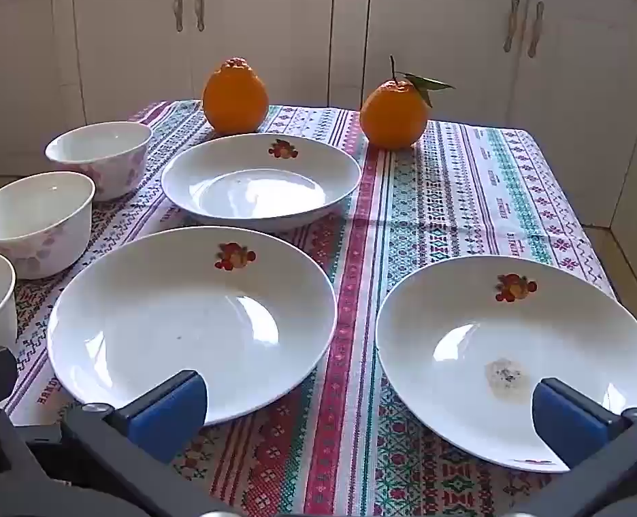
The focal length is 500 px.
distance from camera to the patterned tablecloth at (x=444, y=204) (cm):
49.1
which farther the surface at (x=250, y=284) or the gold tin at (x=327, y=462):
Not in this picture
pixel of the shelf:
Shelf not found
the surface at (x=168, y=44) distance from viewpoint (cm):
124.5
